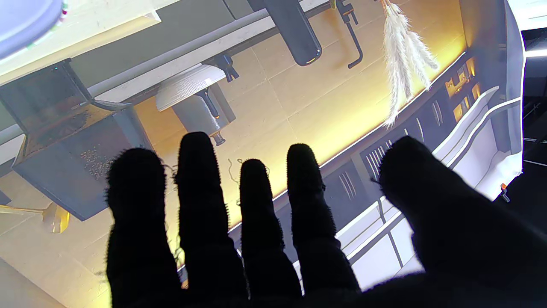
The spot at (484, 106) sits 94.6 cm from the camera.
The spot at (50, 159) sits 39.3 cm from the camera.
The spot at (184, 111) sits 46.9 cm from the camera.
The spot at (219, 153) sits 51.4 cm from the camera.
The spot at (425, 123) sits 76.3 cm from the camera.
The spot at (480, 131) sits 93.4 cm from the camera.
